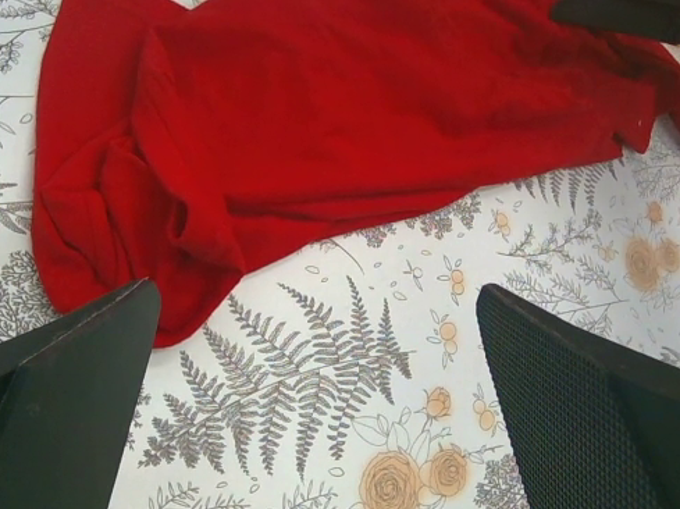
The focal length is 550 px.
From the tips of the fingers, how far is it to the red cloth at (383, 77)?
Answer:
22.4 cm.
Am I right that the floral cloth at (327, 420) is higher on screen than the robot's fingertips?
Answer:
No.
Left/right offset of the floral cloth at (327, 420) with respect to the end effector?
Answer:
0.6 cm right.
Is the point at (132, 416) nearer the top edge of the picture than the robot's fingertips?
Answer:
No.
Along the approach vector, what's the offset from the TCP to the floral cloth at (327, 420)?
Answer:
2.6 cm.
